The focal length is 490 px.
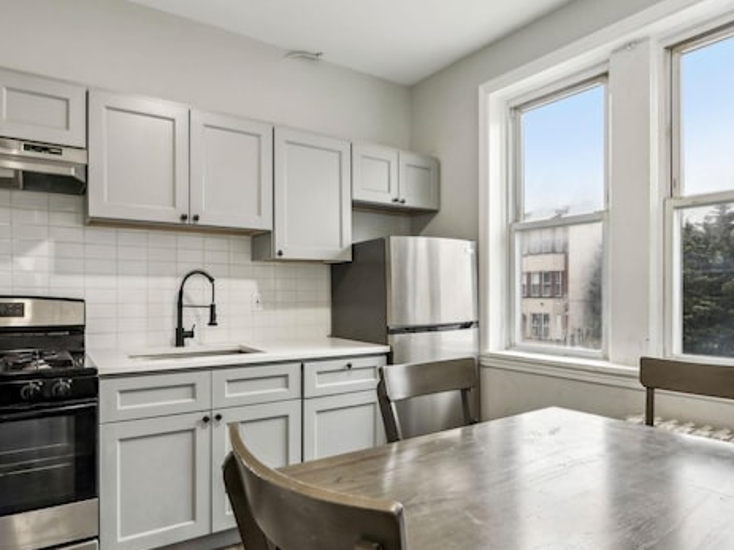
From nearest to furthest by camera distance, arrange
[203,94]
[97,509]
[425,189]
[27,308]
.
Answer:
[97,509] < [27,308] < [203,94] < [425,189]

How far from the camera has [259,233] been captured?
2.92 meters

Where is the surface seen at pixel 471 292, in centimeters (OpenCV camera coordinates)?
(67, 12, 316)

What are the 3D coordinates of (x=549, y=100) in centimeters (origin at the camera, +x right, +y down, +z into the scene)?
(113, -108, 315)

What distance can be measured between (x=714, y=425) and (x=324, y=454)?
181cm

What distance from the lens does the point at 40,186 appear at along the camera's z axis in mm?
2323

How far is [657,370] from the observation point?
176 cm

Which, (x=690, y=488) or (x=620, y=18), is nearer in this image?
(x=690, y=488)

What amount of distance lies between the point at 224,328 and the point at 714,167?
8.74 ft

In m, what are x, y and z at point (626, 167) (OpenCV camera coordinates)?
(1.32, -0.54, 2.58)

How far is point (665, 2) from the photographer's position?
2.39 metres

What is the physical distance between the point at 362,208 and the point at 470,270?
0.88 m

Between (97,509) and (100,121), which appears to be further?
(100,121)

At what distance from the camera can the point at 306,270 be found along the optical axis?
330cm

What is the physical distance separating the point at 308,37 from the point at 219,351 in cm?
200

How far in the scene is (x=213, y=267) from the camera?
2913 millimetres

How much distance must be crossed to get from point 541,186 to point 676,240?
2.99ft

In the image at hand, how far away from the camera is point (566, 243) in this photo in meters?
2.96

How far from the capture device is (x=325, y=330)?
11.0 feet

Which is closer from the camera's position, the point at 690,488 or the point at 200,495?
the point at 690,488

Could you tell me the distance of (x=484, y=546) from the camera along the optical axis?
820 mm

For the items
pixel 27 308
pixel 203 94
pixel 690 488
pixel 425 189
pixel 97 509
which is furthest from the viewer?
pixel 425 189

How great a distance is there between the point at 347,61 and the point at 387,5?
694 millimetres
